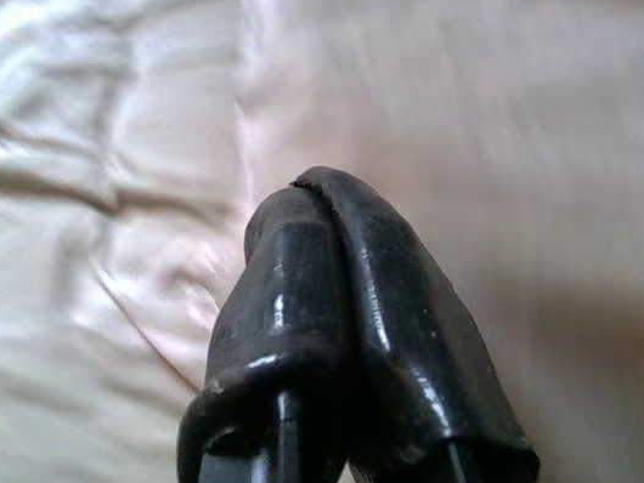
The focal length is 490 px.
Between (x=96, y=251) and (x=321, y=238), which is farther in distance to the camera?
(x=96, y=251)

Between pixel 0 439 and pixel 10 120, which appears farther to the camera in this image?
pixel 10 120

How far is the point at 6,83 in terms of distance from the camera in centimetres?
27.9

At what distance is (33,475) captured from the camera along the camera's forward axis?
17.5 centimetres

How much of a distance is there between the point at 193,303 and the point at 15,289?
0.09 metres

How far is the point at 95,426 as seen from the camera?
179mm

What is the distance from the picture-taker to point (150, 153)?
0.23 meters

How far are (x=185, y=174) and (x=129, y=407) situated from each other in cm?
10.2

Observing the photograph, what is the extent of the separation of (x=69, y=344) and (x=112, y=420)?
0.124ft

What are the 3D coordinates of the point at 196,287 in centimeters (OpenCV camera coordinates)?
(-5.0, 1.8, 19.4)

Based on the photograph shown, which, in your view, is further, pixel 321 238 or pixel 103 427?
pixel 103 427

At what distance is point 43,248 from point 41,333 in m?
0.04

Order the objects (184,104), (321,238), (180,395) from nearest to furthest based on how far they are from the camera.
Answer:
(321,238), (180,395), (184,104)

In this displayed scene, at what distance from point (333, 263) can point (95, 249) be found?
7.13 inches

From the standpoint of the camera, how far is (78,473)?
6.81 inches

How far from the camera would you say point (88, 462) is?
17.4cm

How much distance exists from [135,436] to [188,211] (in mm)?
92

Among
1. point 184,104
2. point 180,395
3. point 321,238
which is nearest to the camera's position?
point 321,238

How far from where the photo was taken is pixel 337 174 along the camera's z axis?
8.5cm

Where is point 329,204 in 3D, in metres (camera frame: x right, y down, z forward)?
(0.001, -0.006, 0.077)

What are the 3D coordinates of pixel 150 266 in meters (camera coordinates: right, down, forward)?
(-0.071, 0.010, 0.203)

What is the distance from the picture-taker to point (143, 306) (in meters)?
0.20

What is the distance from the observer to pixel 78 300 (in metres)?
0.20
